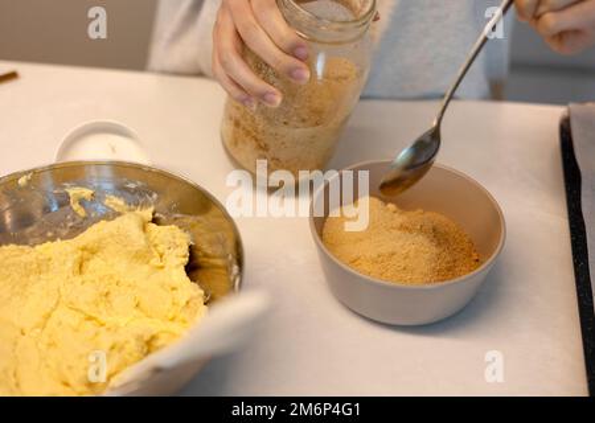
Question: will need to grip the beige ceramic bowl at (427,296), how wide is it
Give it in mm. No need to be exact. Tell me briefly.
Answer: 128 mm wide.

Question: Can you estimate how far the beige ceramic bowl at (427,296) is from the spoon bowl at (411,164) in mm? No need to be exact. Tell me briefly.
Answer: The distance is about 118 mm.

